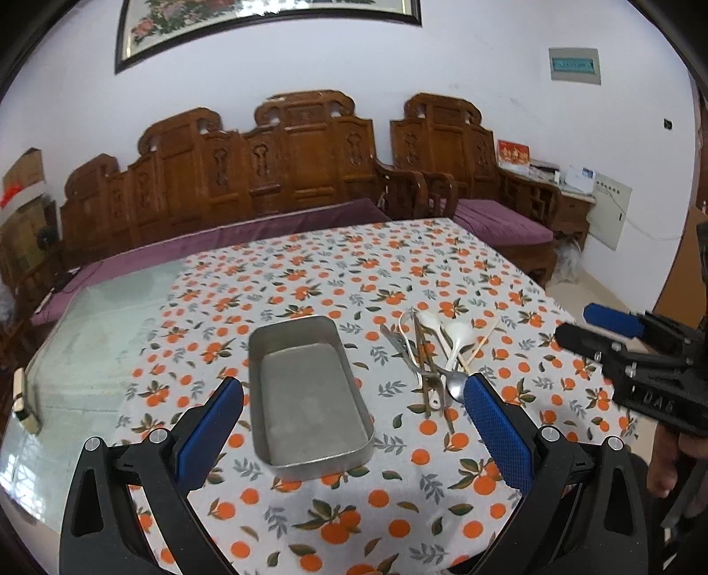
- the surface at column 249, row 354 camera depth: 13.3 inches.
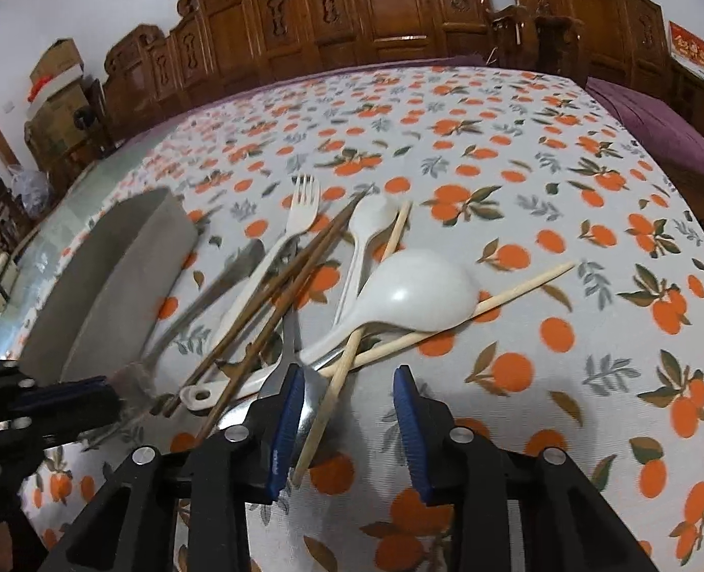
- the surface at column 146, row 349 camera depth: 7.6 inches.
